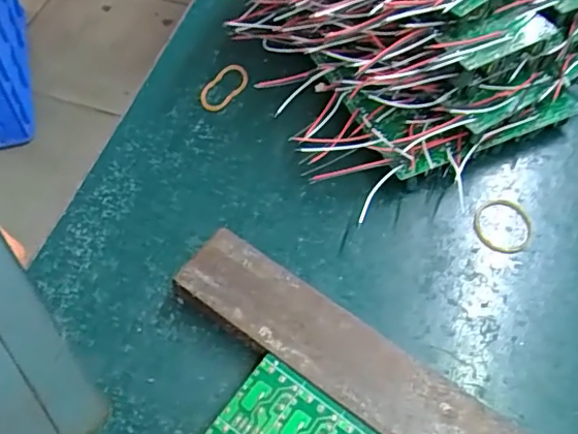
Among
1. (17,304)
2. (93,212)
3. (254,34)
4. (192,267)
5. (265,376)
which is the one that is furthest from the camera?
(254,34)

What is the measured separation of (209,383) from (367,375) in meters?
0.066

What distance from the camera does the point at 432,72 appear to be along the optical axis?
281 mm

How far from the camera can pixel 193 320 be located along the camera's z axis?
0.848 feet

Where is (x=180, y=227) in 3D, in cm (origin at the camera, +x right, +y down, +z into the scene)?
(-5.4, 0.5, 28.5)

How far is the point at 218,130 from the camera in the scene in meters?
0.323

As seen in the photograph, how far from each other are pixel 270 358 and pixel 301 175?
104mm

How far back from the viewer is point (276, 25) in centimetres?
33.6

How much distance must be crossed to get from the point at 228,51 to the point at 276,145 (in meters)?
0.076

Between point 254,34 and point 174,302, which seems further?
point 254,34

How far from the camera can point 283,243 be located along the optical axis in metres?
0.282

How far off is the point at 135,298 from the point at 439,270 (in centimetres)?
14.3

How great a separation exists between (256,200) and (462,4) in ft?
0.441

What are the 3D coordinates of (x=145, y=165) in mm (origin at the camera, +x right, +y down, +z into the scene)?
(-77, -27, 306)

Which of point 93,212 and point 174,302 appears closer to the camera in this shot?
point 174,302

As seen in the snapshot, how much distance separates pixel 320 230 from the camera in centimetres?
28.7

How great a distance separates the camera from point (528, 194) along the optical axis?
0.300 meters

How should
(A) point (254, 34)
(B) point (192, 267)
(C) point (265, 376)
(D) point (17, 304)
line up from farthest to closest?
(A) point (254, 34)
(B) point (192, 267)
(C) point (265, 376)
(D) point (17, 304)

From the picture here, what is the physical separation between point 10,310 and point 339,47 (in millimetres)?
237

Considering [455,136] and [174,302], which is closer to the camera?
[174,302]

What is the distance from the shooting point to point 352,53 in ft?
1.026

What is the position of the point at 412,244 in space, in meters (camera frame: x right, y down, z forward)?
(0.061, 0.013, 0.284)

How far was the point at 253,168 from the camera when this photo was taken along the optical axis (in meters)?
0.307
